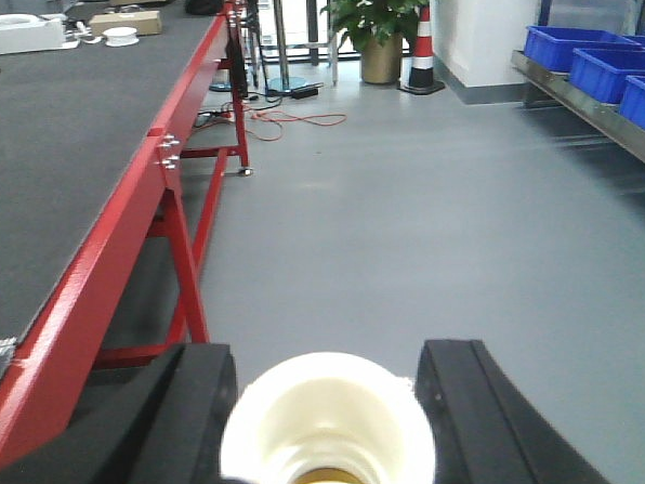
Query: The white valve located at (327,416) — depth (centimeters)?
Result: Approximately 15cm.
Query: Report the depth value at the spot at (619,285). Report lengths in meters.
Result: Close to 1.81m.
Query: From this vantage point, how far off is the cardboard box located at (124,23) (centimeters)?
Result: About 184cm from the camera.
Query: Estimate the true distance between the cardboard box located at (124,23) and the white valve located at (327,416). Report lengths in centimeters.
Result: I get 199cm.
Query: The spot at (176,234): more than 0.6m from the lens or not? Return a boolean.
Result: True
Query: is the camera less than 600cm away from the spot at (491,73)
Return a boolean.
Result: True
